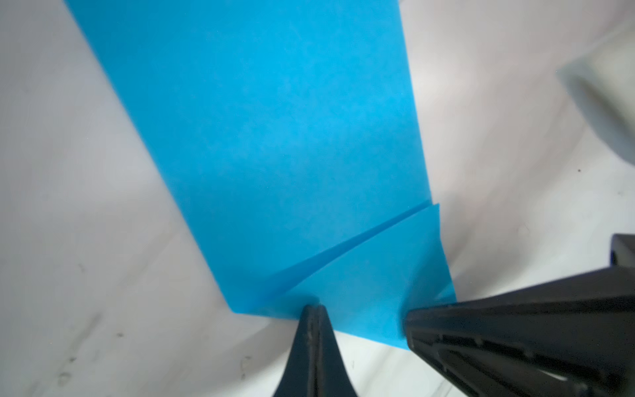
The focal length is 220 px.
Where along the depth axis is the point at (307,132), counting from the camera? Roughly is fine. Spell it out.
Eight centimetres.

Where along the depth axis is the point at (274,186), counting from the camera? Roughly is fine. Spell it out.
Eight centimetres.

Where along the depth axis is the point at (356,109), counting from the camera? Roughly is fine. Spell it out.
Nine centimetres.

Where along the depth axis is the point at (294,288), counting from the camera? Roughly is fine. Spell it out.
Nine centimetres.

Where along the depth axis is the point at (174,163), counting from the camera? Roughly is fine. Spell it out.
Seven centimetres.

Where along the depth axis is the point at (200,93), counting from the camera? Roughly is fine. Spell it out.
Seven centimetres.

